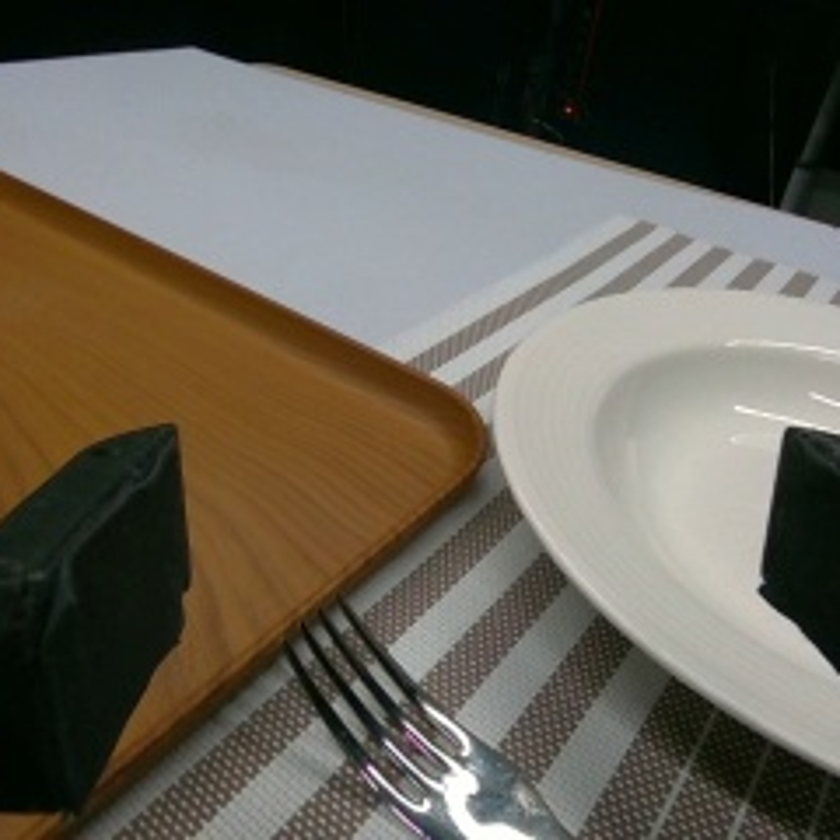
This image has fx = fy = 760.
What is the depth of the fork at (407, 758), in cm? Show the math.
Physical size ≈ 2.2 cm
Edges: (376, 792), (448, 716)
Size in pixels = √((448 - 376)² + (792 - 716)²) = 105 px
Distance from the camera = focal length · physical size / size in pixels = 760 · 2.2 / 105 = 15.9 cm
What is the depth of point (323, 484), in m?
0.223
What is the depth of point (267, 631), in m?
0.177
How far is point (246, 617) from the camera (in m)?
0.180
